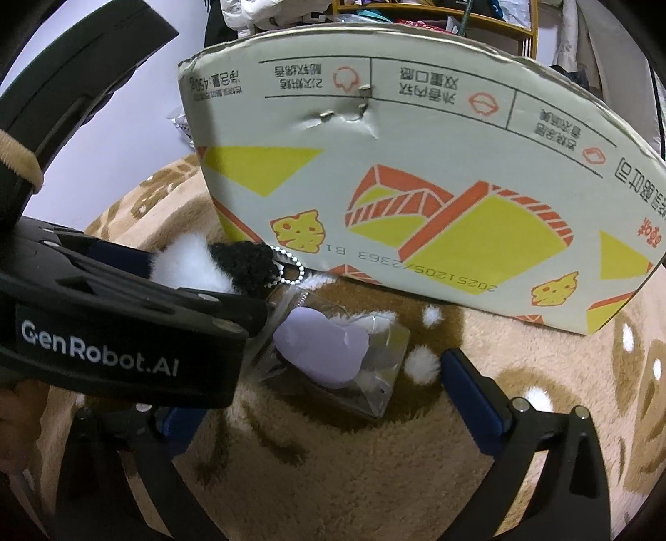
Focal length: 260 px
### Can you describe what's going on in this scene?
A black gripper device reaches over a fuzzy tan and brown patterned blanket, where a light purple item lies in a clear plastic bag. Behind it is a pale box printed with yellow and red designs, turned upside down, and a fluffy black and white item with a beaded chain sits nearby. A shelf with assorted things on it is partly visible in the background.

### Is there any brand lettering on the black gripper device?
Yes, it has "GenRobot.AI" written on it in white.

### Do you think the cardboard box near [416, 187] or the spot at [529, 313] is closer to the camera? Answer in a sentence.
Comparing the cardboard box near [416, 187] with the spot at [529, 313], the nearer to the camera is the cardboard box near [416, 187].

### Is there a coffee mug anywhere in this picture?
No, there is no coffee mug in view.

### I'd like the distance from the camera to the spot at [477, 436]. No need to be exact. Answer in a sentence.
The spot at [477, 436] appears at a camera distance of 7 cm.

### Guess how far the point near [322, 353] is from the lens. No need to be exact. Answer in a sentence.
The point near [322, 353] has a depth from the camera of 11 cm.

